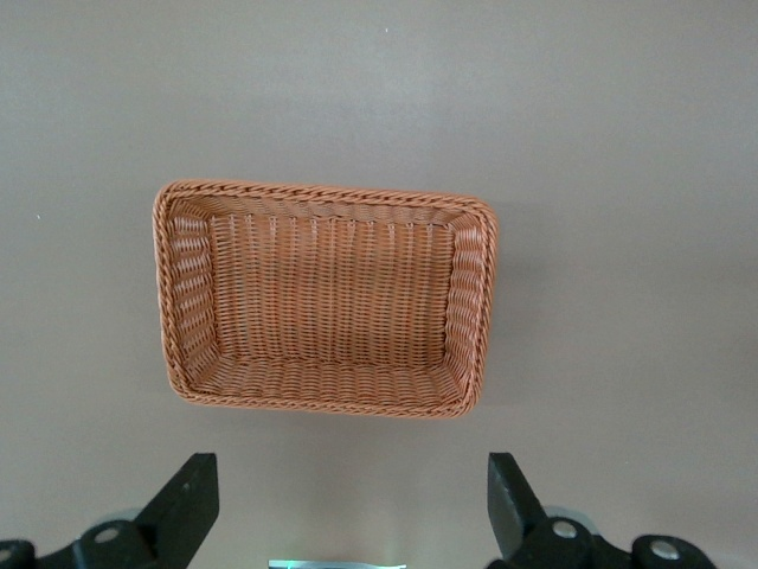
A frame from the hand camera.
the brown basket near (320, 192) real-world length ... 34.1 cm
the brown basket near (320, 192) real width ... 23.8 cm
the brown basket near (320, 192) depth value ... 44.5 cm
